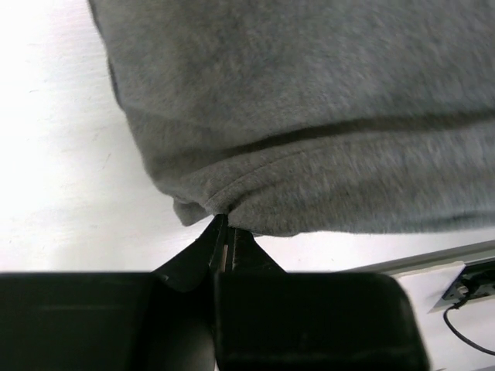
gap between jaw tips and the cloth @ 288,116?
58 mm.
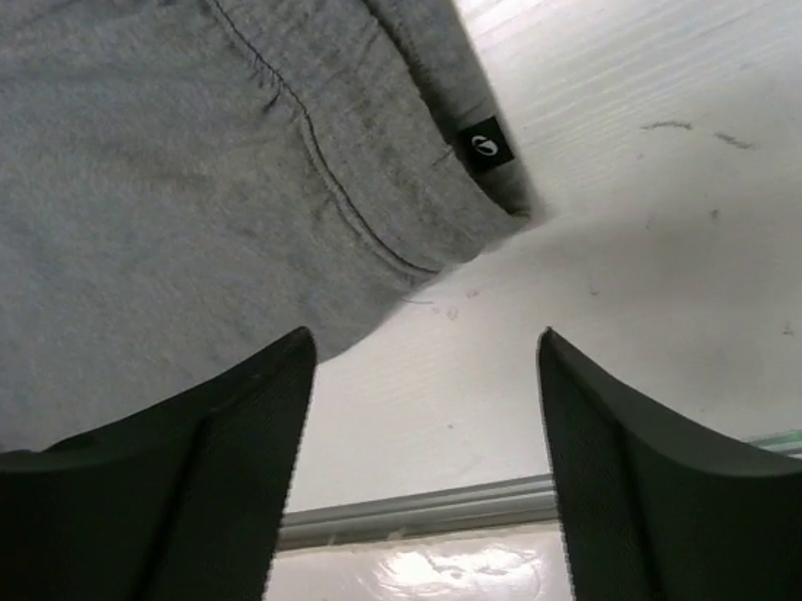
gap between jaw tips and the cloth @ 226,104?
151 mm.
